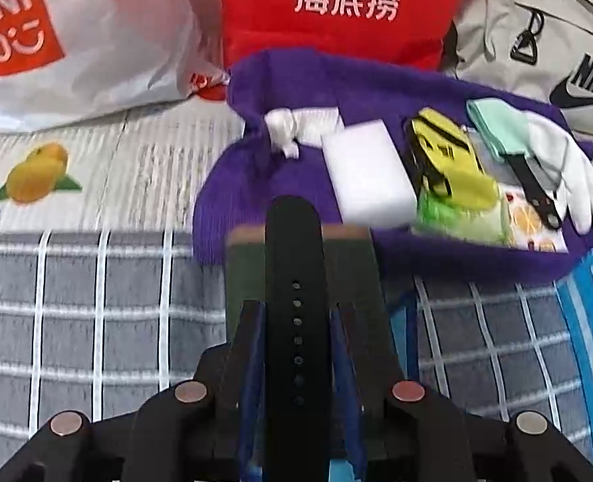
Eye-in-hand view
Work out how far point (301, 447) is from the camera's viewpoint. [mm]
103 millimeters
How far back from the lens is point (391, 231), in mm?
248 millimeters
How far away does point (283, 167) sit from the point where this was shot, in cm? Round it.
31 centimeters
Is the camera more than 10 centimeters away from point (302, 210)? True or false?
true
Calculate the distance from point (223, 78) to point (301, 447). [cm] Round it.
36 centimeters
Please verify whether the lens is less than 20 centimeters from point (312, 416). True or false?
true
